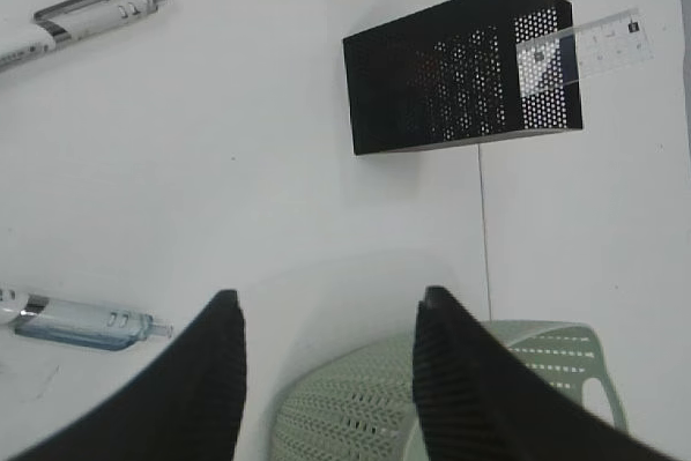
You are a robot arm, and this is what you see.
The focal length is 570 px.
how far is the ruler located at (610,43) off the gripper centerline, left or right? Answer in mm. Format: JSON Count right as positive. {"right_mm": 156}
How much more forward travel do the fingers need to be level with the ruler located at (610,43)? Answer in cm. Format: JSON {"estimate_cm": 21}
